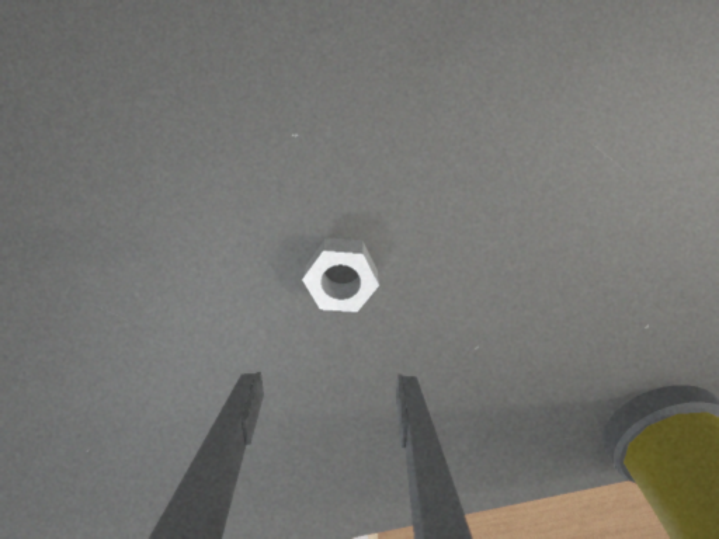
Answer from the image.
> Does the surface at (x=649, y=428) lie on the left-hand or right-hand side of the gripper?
Right
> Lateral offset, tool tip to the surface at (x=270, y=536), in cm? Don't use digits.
Left seven centimetres
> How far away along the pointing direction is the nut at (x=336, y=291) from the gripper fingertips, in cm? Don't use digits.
Ten centimetres
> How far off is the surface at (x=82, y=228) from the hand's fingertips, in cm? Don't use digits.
Nineteen centimetres
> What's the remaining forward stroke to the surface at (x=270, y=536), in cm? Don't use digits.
Eleven centimetres
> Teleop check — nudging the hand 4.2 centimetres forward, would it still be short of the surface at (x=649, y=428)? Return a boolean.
True
